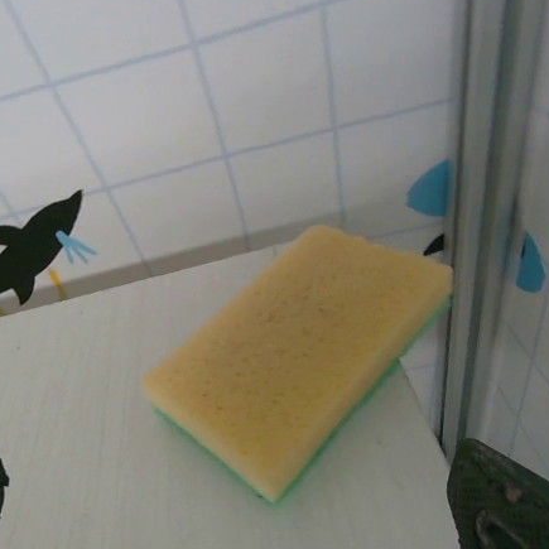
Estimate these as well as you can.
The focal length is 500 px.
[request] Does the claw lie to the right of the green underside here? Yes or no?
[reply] No.
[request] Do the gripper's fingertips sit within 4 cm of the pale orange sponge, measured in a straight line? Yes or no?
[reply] No.
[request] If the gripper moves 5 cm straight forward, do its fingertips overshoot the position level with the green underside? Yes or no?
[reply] No.
